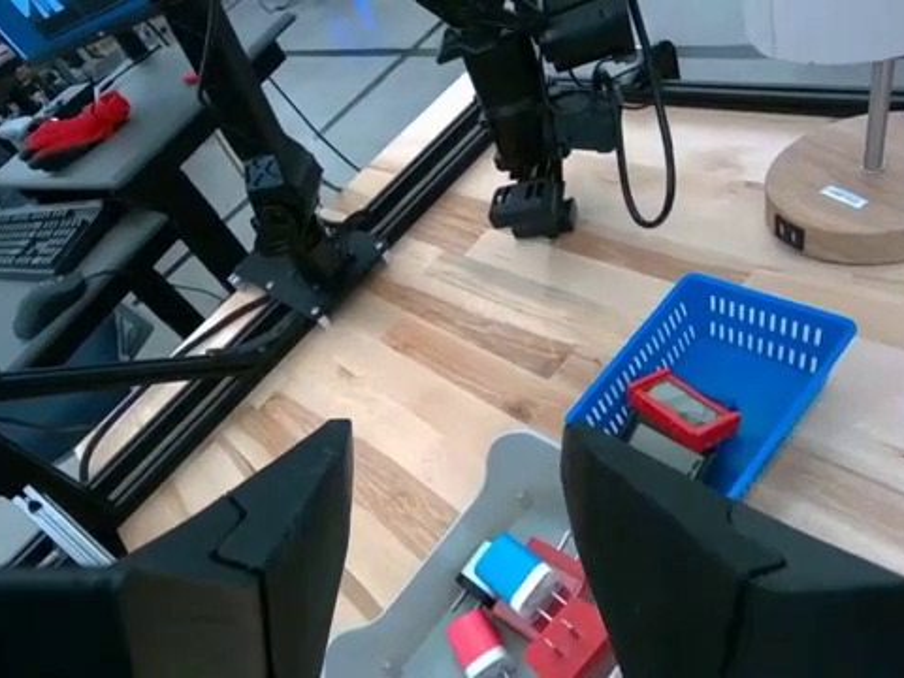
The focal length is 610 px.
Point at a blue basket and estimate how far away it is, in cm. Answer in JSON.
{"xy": [778, 349], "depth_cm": 42.1}
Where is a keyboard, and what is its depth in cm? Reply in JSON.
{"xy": [8, 238], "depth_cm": 113.6}
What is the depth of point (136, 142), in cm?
101.4
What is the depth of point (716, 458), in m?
0.402
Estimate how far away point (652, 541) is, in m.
0.074
